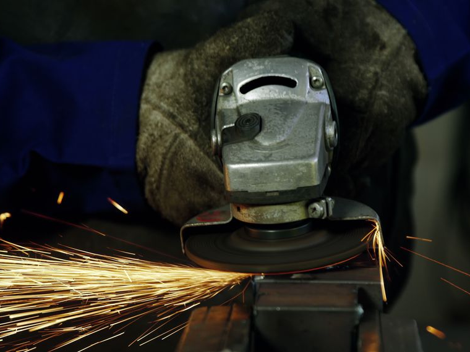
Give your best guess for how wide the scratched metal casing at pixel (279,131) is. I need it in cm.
approx. 8.0 cm
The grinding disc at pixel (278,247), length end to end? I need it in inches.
approx. 4.6 in
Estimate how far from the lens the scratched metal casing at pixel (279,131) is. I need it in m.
approx. 0.583 m
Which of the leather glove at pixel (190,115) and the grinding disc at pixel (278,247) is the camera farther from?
the leather glove
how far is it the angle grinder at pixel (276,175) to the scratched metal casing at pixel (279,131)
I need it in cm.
approx. 3.4 cm
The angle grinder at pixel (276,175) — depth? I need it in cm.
approx. 56.2 cm
